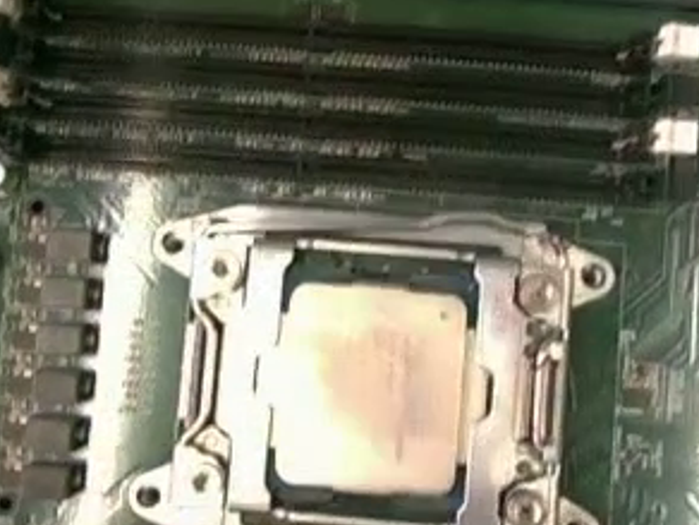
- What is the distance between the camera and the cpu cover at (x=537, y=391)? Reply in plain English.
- About 20.3cm.
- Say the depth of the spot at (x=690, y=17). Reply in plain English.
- Estimated at 21.5cm.
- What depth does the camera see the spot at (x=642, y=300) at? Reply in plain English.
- I'd estimate 21.0cm.
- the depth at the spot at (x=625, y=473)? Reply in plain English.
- Depth: 20.7cm.
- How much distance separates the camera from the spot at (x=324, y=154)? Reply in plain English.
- Around 21.3cm.
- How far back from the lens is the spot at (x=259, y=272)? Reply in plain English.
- 20.7cm or so.
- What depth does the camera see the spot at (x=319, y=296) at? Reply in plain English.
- Its depth is about 20.4cm.
